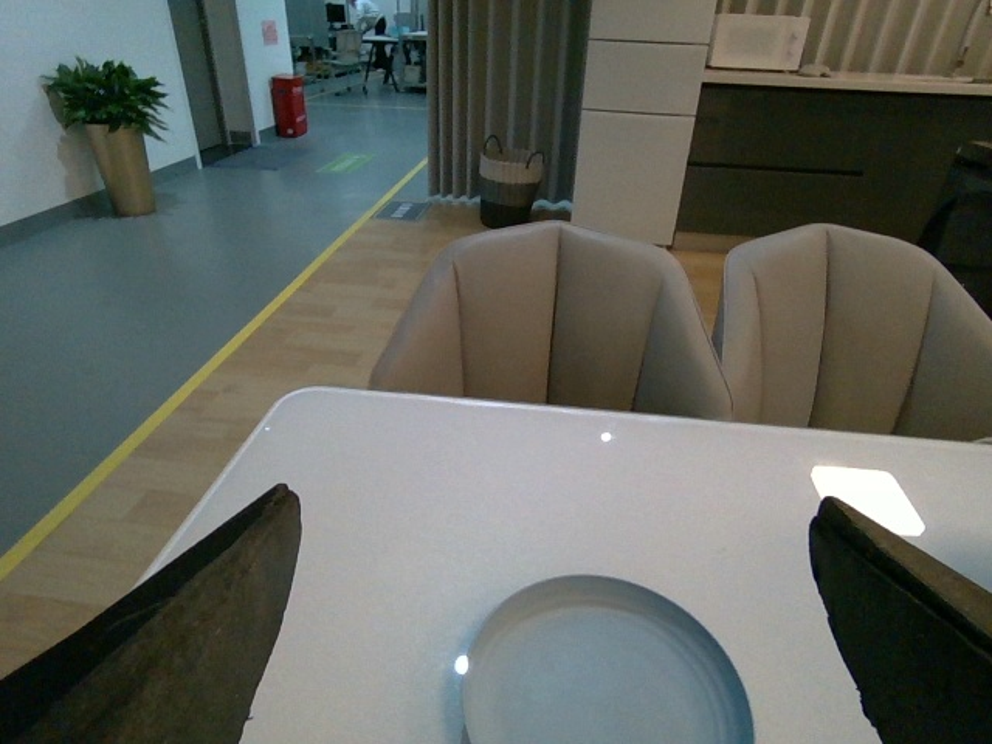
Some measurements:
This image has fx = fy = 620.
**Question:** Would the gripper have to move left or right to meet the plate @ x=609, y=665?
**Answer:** The answer is right.

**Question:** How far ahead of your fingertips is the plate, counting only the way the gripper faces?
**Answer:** Still 21.4 centimeters.

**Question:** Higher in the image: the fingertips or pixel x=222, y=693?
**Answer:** In the image, the fingertips appear higher than pixel x=222, y=693.

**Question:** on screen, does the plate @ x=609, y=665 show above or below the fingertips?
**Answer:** In the picture, the plate @ x=609, y=665 is below the fingertips.

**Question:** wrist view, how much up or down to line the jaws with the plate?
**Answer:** Jog 34.6 centimeters down.

